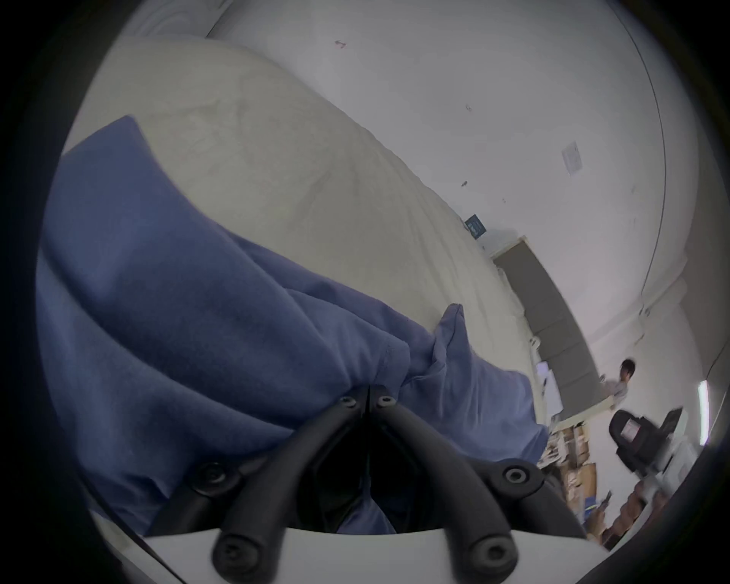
the spot at x=199, y=336 camera distance: 6.6 cm
range offset the spot at x=380, y=240 behind the spot at x=302, y=357: 11.5 cm
depth of the spot at x=367, y=206: 23.3 cm
depth reading for the spot at x=433, y=205: 64.4 cm
